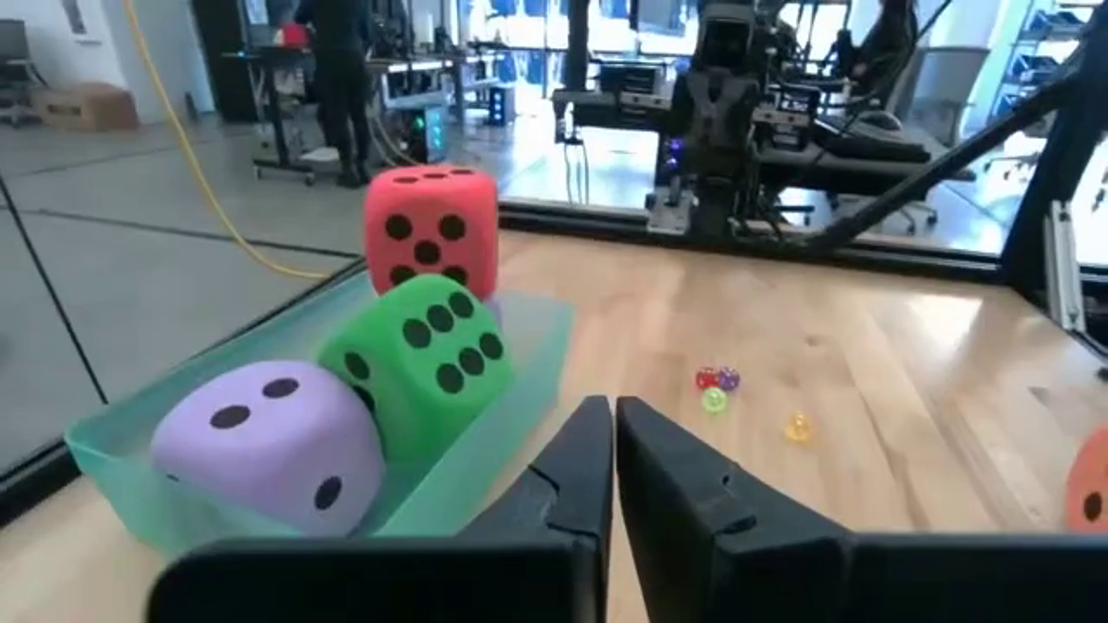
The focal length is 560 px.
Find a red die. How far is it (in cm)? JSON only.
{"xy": [433, 208], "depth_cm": 33.5}
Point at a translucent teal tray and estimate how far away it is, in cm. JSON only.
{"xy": [433, 494], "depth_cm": 26.2}
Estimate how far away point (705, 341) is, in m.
0.518
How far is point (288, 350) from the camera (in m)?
0.391
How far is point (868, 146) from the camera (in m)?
1.038
